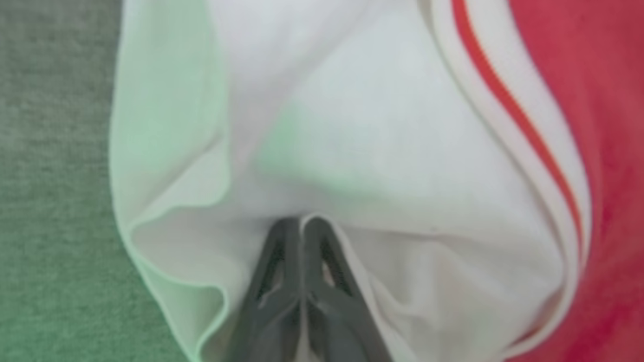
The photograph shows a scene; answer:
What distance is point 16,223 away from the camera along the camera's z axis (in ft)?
0.283

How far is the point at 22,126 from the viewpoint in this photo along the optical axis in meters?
0.082

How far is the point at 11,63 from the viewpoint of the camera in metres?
0.078

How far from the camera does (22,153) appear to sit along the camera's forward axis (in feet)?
0.273

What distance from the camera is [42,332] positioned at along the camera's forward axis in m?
0.092
